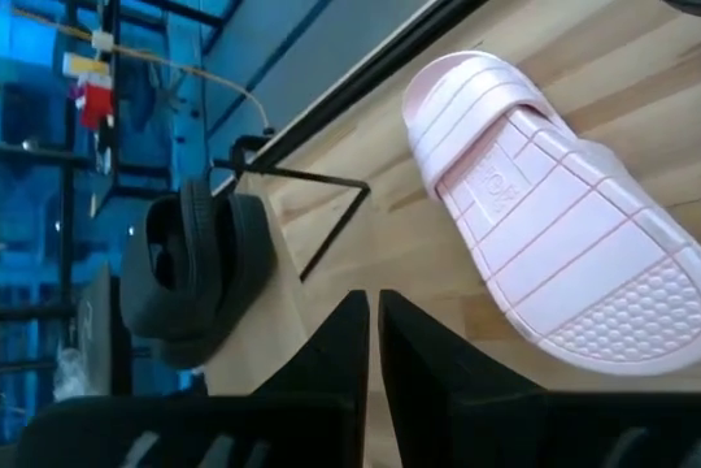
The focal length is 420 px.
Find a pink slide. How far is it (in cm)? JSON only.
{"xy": [562, 247], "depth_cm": 23.4}
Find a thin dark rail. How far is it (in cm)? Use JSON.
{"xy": [336, 229], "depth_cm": 51.3}
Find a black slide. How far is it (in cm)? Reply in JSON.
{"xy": [194, 272], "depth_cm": 28.5}
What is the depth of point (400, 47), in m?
0.409
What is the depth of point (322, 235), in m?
0.538
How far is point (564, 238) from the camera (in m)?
0.235
